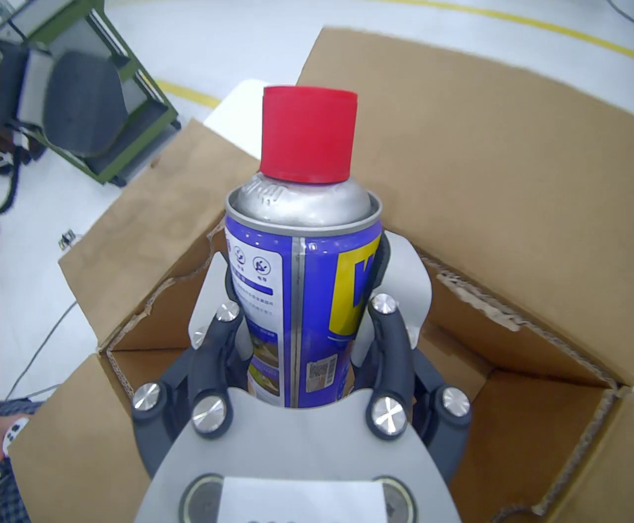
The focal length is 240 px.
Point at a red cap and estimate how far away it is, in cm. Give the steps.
Position in the image: (307, 124)
Endpoints: (303, 182), (311, 87)
Apparent size = sqrt((311 - 303)^2 + (182 - 87)^2) = 95 px
Real size: about 2.8 cm
Distance from the camera = focal length * real size / apparent size = 240 * 2.8 / 95 = 7.1 cm
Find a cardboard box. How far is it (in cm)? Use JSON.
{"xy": [502, 171], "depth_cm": 13.1}
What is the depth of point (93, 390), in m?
0.183
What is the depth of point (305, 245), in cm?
7.7
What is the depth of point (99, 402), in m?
0.178
